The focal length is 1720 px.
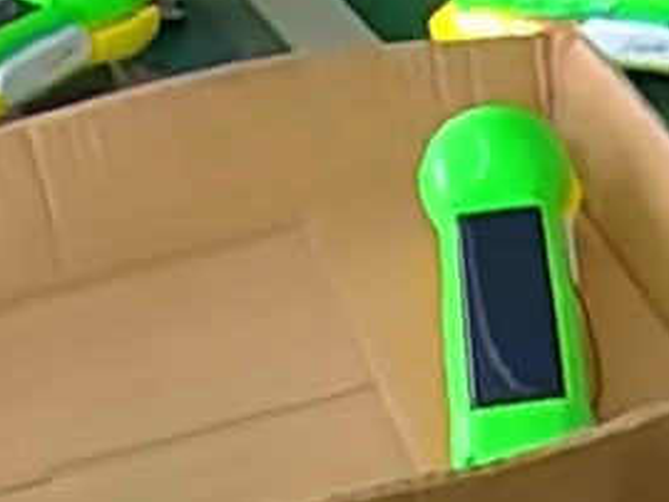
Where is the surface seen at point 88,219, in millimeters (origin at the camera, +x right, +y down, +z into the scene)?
(-86, -11, 620)

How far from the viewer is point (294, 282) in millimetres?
668

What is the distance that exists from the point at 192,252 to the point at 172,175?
32 millimetres

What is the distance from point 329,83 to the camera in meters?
0.64

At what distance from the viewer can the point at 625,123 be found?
0.60m

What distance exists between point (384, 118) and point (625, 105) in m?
0.09

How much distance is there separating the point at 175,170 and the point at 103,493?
0.13 metres

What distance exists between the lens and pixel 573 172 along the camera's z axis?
0.59 metres

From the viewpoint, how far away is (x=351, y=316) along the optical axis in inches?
26.62

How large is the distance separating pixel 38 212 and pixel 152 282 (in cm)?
5.6

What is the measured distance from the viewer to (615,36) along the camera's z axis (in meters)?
0.74

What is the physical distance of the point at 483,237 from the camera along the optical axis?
1.896 ft

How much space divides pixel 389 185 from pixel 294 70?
2.42 inches

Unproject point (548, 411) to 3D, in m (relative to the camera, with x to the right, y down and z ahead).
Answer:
(0.062, 0.046, 0.495)

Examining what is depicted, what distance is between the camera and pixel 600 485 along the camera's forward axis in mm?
477

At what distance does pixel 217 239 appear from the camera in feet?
2.13

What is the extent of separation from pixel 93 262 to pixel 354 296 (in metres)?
0.11

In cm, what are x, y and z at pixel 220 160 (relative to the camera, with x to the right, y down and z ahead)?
(-4.1, -3.3, 63.6)
